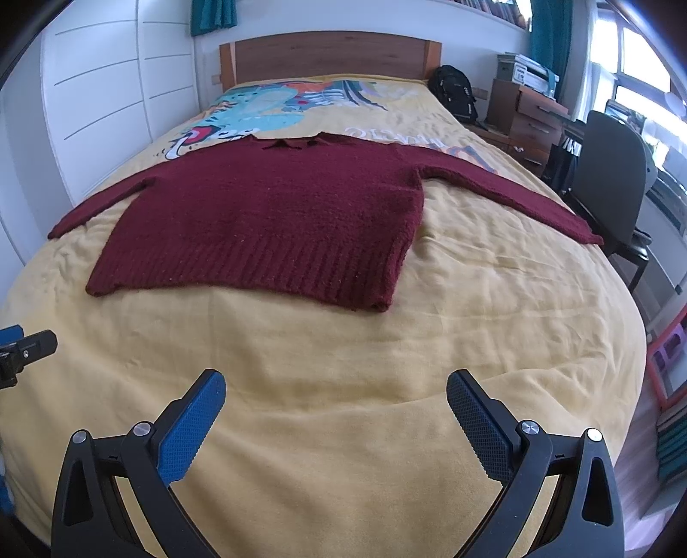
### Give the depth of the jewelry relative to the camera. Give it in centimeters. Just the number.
No jewelry in view

